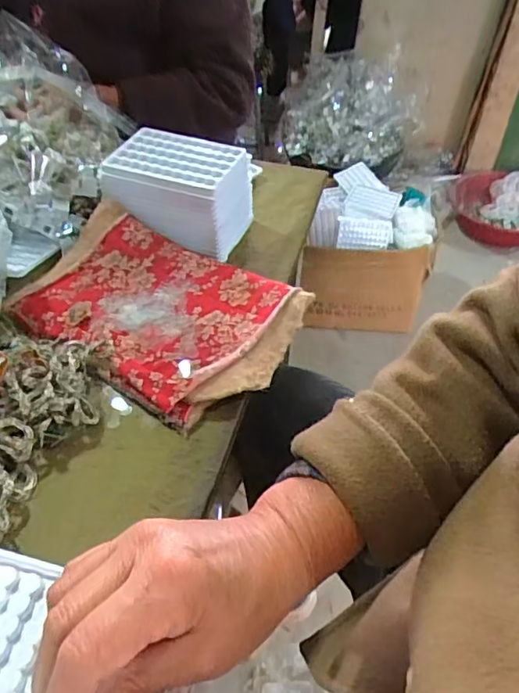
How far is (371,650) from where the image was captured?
352 mm

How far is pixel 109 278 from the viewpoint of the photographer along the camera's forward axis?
50.1cm

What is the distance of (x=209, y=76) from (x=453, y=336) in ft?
2.222

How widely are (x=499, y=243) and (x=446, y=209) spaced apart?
319 millimetres

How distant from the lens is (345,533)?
27.3 cm

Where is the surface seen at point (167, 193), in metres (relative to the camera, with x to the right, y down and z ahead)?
(-0.087, -0.145, 0.510)

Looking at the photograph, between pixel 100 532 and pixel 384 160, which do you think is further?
pixel 384 160

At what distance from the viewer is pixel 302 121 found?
67.16 inches

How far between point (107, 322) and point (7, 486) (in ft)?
0.518

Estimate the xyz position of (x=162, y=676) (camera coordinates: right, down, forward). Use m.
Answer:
(-0.042, 0.142, 0.231)

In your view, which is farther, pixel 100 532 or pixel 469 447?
pixel 100 532

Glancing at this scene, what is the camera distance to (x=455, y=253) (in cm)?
163.5

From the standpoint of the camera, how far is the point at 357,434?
0.291 m

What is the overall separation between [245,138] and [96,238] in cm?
170.6

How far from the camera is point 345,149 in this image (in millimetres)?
1717

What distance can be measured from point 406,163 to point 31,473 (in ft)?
5.930

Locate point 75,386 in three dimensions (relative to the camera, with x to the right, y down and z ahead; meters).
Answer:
(-0.143, 0.031, 0.416)

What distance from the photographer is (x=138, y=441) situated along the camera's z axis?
1.321ft

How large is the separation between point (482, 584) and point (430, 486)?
0.054m

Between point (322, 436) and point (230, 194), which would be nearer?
point (322, 436)

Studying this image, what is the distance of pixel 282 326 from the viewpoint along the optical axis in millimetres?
469

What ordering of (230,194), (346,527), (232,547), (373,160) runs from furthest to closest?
(373,160)
(230,194)
(346,527)
(232,547)

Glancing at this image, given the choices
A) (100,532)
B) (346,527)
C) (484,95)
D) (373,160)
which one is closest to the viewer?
(346,527)
